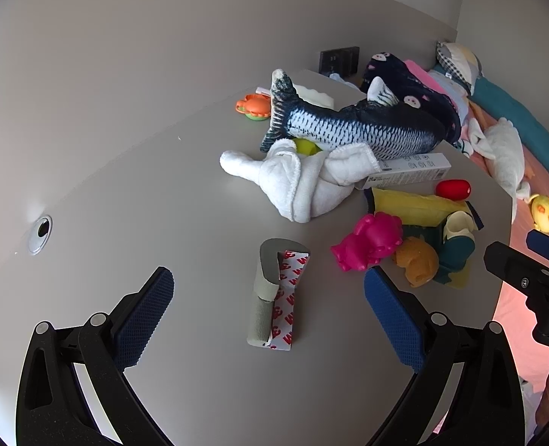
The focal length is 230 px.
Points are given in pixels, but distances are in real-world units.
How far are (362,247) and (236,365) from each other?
134 millimetres

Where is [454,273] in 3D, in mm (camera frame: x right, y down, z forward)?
(187, 56, 188)

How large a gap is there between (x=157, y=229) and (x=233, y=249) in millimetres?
84

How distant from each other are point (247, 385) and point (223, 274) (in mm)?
96

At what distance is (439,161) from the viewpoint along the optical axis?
23.7cm

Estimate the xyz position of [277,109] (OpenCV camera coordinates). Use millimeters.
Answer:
(3, -109, 207)

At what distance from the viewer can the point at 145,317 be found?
0.255ft

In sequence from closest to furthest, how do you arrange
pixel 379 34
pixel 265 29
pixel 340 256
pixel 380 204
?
pixel 340 256
pixel 380 204
pixel 265 29
pixel 379 34

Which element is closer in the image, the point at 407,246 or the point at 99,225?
the point at 407,246

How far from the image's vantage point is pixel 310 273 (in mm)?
195

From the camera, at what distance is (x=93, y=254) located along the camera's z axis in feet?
0.64

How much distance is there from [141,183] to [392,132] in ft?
0.93

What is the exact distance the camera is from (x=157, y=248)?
0.20 m

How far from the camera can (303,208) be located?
0.19 metres

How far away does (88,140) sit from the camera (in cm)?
22.6

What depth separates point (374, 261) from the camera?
18.5cm

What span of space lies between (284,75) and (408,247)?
0.628 ft

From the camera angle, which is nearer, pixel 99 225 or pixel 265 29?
pixel 99 225

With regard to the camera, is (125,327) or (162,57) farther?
(162,57)

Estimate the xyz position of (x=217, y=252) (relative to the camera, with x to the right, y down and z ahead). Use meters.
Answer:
(-0.051, 0.026, 0.205)

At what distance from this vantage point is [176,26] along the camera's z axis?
206 millimetres

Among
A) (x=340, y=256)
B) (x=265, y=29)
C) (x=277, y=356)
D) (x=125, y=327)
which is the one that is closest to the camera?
(x=125, y=327)

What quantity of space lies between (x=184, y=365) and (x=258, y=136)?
10.66 inches
